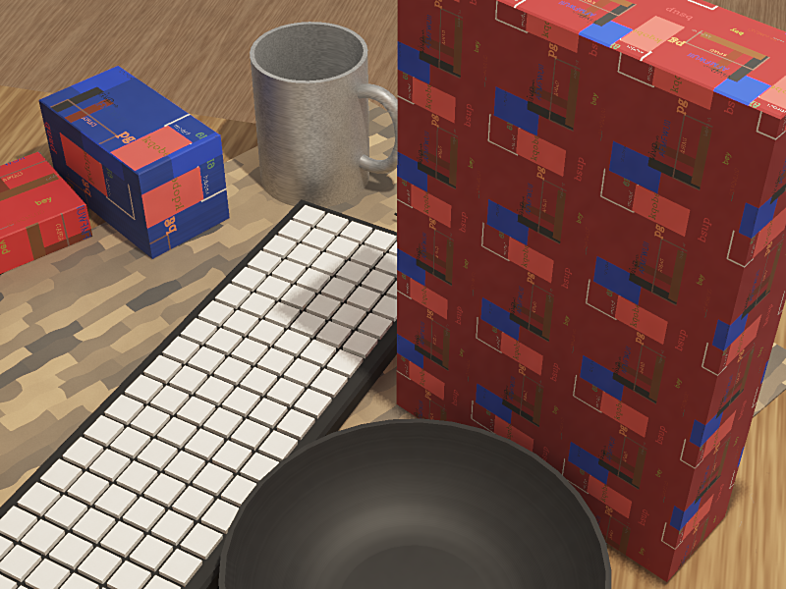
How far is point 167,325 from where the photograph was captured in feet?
2.670

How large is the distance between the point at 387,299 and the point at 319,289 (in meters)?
0.046

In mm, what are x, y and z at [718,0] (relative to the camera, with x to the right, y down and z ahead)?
(778, -703, 2991)

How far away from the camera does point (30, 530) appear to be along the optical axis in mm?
669

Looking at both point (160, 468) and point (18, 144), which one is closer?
point (160, 468)

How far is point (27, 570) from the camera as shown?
0.650 m

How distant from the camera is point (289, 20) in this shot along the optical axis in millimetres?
2922

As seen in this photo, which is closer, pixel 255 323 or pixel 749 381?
pixel 749 381

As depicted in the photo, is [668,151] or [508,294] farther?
[508,294]

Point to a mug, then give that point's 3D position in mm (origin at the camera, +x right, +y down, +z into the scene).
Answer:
(315,114), at (-53, -123, 853)

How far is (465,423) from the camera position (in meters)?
0.720

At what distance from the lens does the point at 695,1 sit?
0.534m

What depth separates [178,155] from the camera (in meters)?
0.831

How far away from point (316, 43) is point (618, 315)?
406 mm

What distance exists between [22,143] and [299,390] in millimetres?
365

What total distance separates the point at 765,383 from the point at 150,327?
0.391 m

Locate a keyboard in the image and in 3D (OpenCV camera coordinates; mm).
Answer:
[211, 414], at (-107, 71, 736)

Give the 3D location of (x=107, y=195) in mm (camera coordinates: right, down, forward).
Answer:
(-198, -68, 869)

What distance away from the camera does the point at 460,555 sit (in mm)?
673
